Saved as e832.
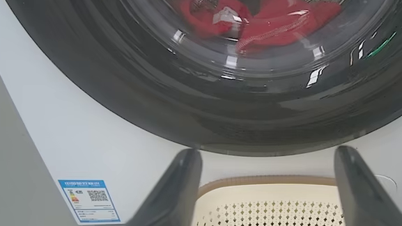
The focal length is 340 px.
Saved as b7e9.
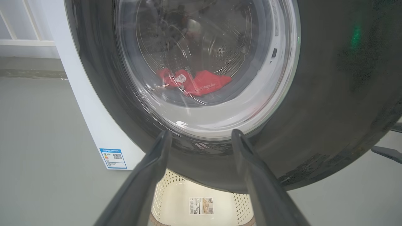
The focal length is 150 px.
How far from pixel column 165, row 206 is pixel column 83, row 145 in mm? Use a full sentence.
The Euclidean distance from pixel column 83, row 145 to pixel column 165, row 206 measures 404 millimeters.
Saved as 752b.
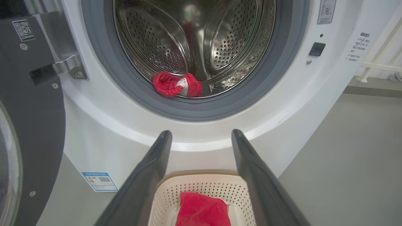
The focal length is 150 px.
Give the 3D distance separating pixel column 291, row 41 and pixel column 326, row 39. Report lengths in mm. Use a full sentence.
The distance from pixel column 291, row 41 to pixel column 326, row 39 is 58 millimeters.
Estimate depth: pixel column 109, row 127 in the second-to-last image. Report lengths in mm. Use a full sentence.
By my estimate, pixel column 109, row 127 in the second-to-last image is 428 millimeters from the camera.
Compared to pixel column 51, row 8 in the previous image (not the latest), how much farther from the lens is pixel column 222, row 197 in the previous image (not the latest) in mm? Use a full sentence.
From the camera, pixel column 222, row 197 in the previous image (not the latest) is more distant than pixel column 51, row 8 in the previous image (not the latest) by 285 millimeters.
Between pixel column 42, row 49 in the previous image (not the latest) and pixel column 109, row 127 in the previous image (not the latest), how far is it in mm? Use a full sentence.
The distance separating pixel column 109, row 127 in the previous image (not the latest) and pixel column 42, row 49 in the previous image (not the latest) is roughly 943 millimeters.
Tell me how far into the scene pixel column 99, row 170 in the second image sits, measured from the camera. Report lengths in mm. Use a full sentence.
Measured from the camera, pixel column 99, row 170 in the second image is 526 millimeters away.
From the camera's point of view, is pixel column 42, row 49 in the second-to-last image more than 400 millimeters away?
Yes.
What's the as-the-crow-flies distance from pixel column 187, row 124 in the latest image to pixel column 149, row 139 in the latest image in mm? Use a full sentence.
Going straight from pixel column 187, row 124 in the latest image to pixel column 149, row 139 in the latest image covers 94 millimeters.
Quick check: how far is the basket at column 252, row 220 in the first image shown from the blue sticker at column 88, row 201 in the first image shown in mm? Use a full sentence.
The direct distance between the basket at column 252, row 220 in the first image shown and the blue sticker at column 88, row 201 in the first image shown works out to 250 millimeters.
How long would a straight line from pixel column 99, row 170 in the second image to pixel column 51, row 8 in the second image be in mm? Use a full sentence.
Measured point to point, pixel column 99, row 170 in the second image and pixel column 51, row 8 in the second image are 470 millimeters apart.
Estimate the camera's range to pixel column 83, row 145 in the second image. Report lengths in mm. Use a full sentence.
The distance between the lens and pixel column 83, row 145 in the second image is 590 millimeters.
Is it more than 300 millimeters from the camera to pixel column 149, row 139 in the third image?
Yes.
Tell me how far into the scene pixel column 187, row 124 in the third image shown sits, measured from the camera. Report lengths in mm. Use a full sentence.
The image puts pixel column 187, row 124 in the third image shown at a depth of 360 millimeters.
